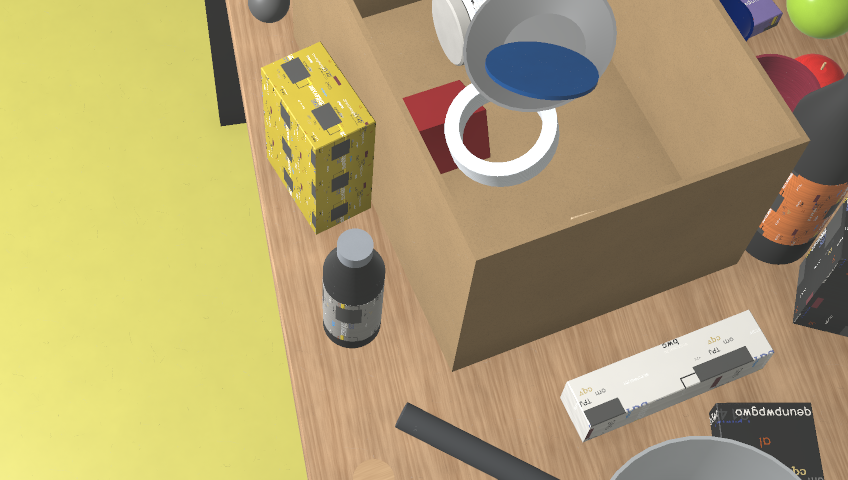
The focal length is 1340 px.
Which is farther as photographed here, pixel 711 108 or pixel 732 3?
pixel 732 3

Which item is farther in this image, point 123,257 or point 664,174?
point 123,257

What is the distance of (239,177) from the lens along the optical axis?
2282 millimetres

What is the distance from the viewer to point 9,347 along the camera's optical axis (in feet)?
6.919

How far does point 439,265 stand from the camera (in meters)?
1.124

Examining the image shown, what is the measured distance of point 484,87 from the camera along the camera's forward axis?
1203mm

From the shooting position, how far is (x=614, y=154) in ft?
4.355

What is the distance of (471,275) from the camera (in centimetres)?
104.1

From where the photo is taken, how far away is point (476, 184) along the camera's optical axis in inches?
51.20

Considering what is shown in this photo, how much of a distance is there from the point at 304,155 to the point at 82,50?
4.392ft

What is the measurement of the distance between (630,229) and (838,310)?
0.251 metres

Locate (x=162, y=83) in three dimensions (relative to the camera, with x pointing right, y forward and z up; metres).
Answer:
(-0.461, 2.362, 0.276)

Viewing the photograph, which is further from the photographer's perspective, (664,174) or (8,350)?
(8,350)

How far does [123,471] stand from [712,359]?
44.34 inches

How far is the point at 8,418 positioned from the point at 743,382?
1.255 m

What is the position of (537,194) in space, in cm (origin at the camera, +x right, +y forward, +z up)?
(11.0, 130.0, 4.4)

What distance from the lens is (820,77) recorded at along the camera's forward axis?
1.318 m
